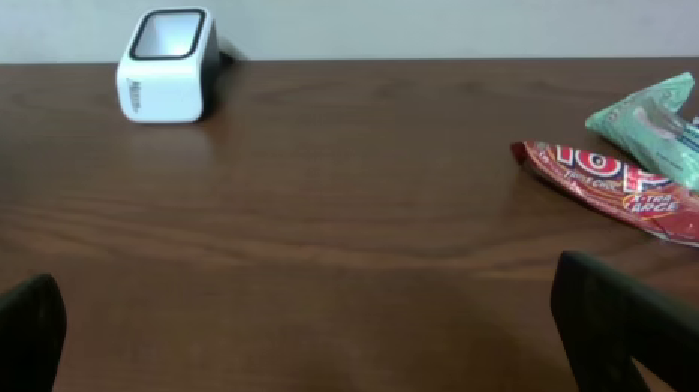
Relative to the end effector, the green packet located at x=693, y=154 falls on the right.
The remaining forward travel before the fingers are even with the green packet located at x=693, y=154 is 23.8cm.
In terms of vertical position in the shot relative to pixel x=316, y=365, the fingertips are further up.
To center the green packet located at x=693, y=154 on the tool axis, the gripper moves 28.5cm to the right and 8.9cm down.
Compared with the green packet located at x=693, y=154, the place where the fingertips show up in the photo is lower.
